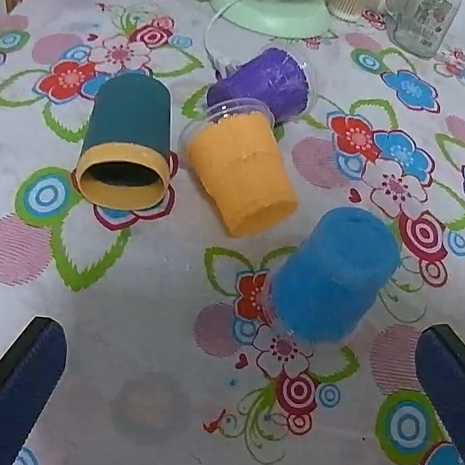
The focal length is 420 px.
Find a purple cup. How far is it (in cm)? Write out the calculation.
Position in the image: (265, 82)
Edge pixels: (239, 67), (277, 124)
Span in the image = √((277 - 239)² + (124 - 67)²) = 69 px
Physical span ≈ 6.1 cm
Depth = focal length × physical span / span in the image = 420 × 6.1 / 69 = 37.1 cm
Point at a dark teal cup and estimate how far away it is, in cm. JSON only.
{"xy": [128, 142], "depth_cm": 28.1}
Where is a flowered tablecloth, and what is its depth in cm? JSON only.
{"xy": [125, 407], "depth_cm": 22.6}
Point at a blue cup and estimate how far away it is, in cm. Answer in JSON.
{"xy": [332, 283], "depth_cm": 22.5}
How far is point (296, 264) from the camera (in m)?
0.25
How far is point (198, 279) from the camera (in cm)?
29.0
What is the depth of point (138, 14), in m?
0.50
